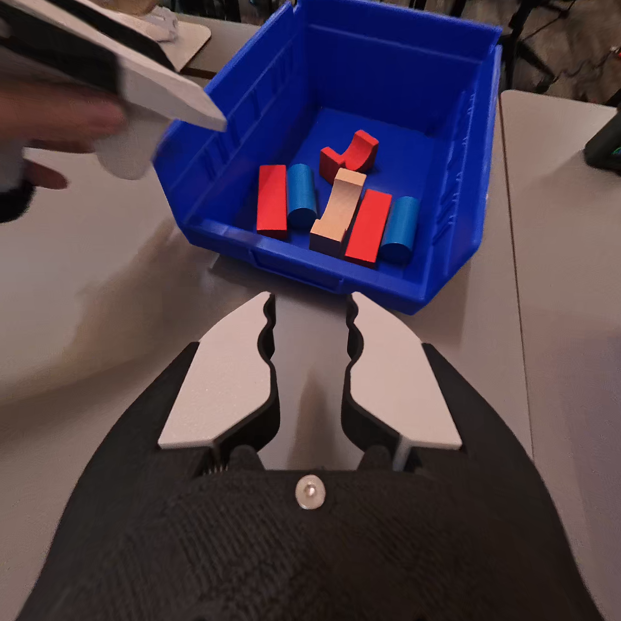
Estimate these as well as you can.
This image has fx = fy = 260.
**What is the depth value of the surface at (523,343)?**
It's roughly 9.8 inches from the lens.

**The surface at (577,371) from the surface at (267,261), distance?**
Approximately 12.1 inches.

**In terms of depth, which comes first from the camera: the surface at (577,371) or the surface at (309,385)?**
The surface at (309,385).

